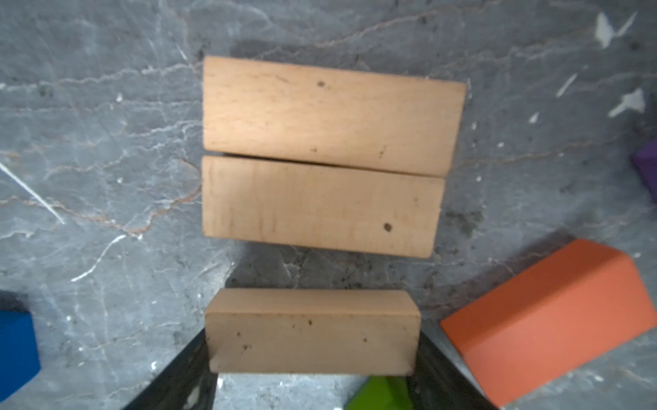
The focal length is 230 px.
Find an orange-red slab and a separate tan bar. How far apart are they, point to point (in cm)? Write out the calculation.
Orange-red slab: at (548, 319), depth ≈ 7.7 cm
Separate tan bar: at (310, 330), depth ≈ 7.9 cm
Gap across the image ≈ 7.9 cm
Depth gap = 7.9 − 7.7 = 0.2 cm
Straight-line distance = √(gap across the image² + depth gap²) = √(7.9² + 0.2²) = 7.9 cm
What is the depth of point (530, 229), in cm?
8.6
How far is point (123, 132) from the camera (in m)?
0.084
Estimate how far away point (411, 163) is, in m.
0.069
